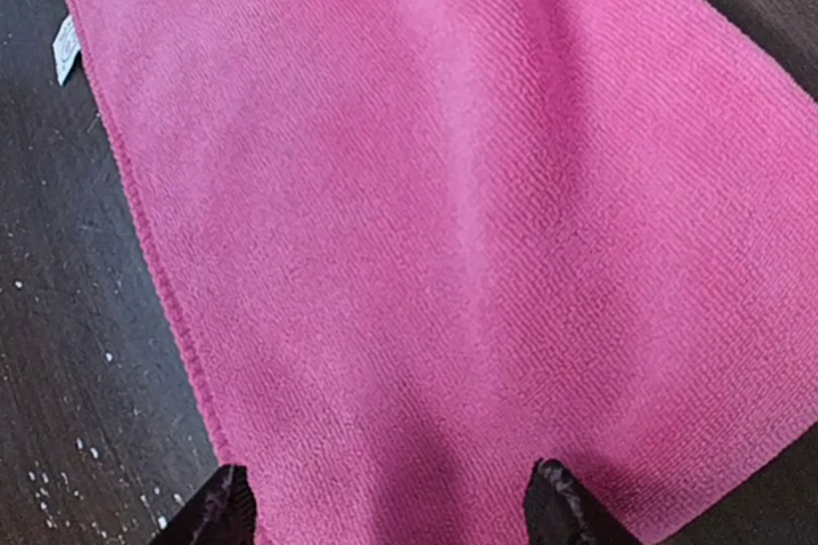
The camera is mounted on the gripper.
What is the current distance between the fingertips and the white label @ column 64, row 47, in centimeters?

21.0 cm.

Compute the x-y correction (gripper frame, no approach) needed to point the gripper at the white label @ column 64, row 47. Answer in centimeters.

13.7 cm to the left and 6.9 cm up.

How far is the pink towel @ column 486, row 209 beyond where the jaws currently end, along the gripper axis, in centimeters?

3.2 cm.

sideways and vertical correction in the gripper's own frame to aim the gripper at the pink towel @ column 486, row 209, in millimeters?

19 mm to the right and 44 mm up.

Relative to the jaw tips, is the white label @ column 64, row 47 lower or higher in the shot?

Higher.

